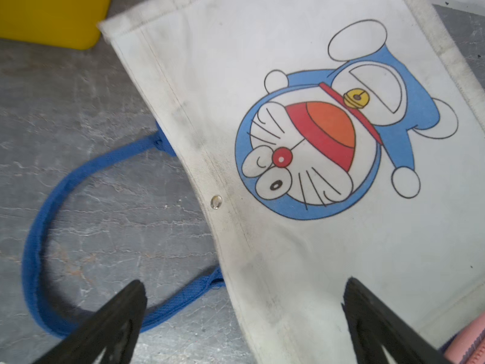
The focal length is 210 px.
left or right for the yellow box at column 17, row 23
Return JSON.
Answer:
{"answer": "left"}
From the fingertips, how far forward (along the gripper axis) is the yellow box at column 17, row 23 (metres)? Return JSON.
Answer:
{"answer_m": 0.166}
